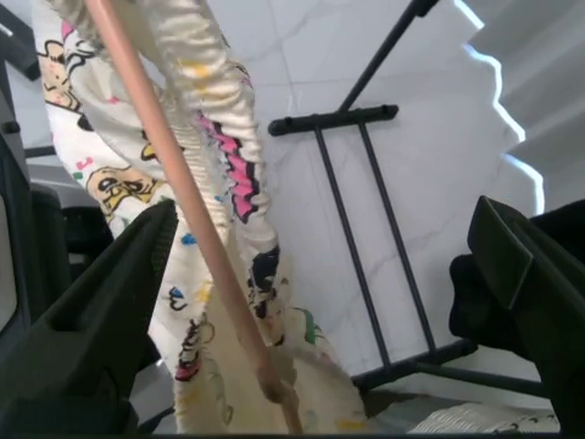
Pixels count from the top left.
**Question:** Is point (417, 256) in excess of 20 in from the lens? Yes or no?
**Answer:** Yes.

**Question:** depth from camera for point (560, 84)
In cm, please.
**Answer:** 116.3 cm.

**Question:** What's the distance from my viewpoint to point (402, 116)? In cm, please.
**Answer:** 123.6 cm.

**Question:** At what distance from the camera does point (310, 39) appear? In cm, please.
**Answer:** 122.7 cm.

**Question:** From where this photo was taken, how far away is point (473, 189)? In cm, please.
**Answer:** 122.8 cm.

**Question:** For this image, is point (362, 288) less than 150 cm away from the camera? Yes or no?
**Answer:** Yes.

